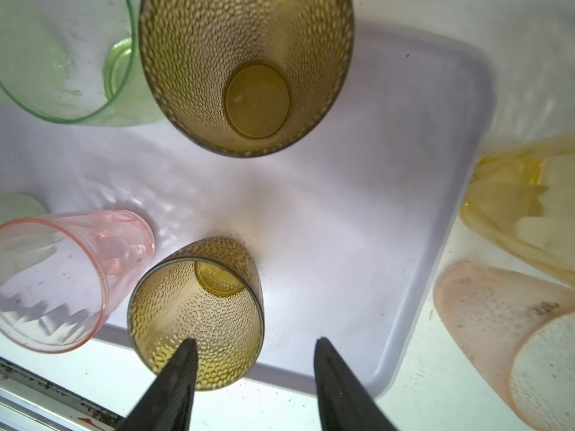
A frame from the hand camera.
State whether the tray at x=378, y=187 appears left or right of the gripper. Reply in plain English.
Right for the tray.

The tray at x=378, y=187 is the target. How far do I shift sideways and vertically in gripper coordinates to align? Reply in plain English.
Go 95 mm right and 20 mm up.

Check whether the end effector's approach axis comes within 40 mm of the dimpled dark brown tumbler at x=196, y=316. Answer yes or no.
no

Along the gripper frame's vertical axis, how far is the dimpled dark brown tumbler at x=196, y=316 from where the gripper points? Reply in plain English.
It's 55 mm down in the gripper's frame.

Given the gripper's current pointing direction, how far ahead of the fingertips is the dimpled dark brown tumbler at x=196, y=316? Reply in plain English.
Around 64 mm forward.

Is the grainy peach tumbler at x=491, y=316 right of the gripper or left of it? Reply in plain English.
Looks like right.

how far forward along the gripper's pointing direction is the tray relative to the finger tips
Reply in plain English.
109 mm from the fingertips.

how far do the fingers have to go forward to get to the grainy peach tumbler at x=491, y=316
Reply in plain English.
The grainy peach tumbler at x=491, y=316 is 38 mm ahead.

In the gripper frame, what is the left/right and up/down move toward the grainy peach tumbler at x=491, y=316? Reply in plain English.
Shift 140 mm right and 28 mm down.

